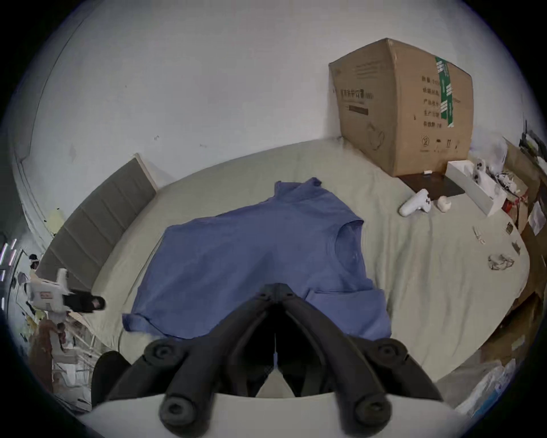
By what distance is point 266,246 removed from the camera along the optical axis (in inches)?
15.31

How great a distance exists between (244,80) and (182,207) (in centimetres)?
81.9

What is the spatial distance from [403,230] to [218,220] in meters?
0.544

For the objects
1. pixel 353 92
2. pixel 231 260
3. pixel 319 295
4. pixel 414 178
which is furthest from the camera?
pixel 353 92

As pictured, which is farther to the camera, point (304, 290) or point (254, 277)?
point (254, 277)

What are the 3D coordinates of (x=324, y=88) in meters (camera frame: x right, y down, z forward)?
(0.317, -0.801, 0.750)

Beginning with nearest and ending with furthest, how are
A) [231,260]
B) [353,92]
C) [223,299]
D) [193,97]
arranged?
[223,299] → [231,260] → [353,92] → [193,97]

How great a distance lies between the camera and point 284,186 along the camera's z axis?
574mm

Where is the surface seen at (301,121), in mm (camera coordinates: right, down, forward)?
(182, -624, 902)

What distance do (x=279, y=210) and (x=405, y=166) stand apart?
1.666 ft

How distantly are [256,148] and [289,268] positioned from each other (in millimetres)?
919

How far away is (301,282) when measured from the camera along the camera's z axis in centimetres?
29.9

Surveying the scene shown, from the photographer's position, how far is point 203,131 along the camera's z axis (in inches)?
36.42

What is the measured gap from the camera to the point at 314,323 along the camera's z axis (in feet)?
0.205

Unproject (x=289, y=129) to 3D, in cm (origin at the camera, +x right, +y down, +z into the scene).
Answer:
(10.7, -57.8, 94.3)

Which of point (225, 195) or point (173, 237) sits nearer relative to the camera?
point (173, 237)

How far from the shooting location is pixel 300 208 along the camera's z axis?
1.522 feet

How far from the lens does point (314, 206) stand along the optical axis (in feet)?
1.493

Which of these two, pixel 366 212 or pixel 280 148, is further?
pixel 280 148

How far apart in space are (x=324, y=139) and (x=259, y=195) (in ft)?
2.161

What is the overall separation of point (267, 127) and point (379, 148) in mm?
690

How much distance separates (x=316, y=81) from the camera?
72.1 centimetres

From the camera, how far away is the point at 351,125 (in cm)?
72.8
